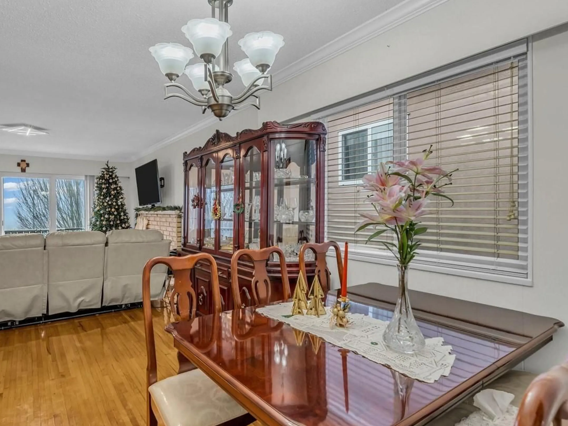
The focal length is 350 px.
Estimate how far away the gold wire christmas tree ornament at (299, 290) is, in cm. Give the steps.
Edge pixels: (301, 271), (297, 314)
True size: about 20.3 cm
Size in pixels = sqrt((301 - 297)^2 + (314 - 271)^2) = 43 px
Distance = focal length * true size / size in pixels = 350 * 20.3 / 43 = 165.2 cm
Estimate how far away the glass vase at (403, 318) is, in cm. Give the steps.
Edge pixels: (398, 266), (419, 352)
True size: about 30.0 cm
Size in pixels = sqrt((419 - 398)^2 + (352 - 266)^2) = 89 px
Distance = focal length * true size / size in pixels = 350 * 30.0 / 89 = 118.0 cm
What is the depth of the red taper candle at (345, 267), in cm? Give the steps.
Edge pixels: (345, 242), (344, 298)
True size: about 23.8 cm
Size in pixels = sqrt((345 - 344)^2 + (298 - 242)^2) = 56 px
Distance = focal length * true size / size in pixels = 350 * 23.8 / 56 = 148.8 cm
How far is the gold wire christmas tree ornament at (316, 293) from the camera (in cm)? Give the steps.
Edge pixels: (318, 276), (314, 315)
True size: about 18.6 cm
Size in pixels = sqrt((318 - 314)^2 + (315 - 276)^2) = 39 px
Distance = focal length * true size / size in pixels = 350 * 18.6 / 39 = 166.9 cm
